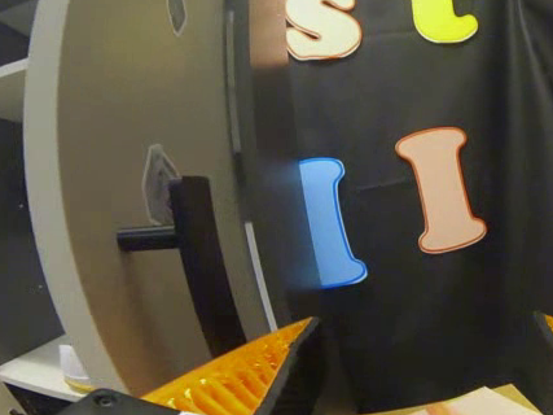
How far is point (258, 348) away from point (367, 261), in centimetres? 82.6 cm
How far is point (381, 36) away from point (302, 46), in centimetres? 19.9 cm
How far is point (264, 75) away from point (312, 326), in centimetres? 34.3 cm
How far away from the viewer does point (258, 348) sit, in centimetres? 14.3 cm
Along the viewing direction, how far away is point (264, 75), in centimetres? 43.4 cm
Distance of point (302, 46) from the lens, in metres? 0.927 m
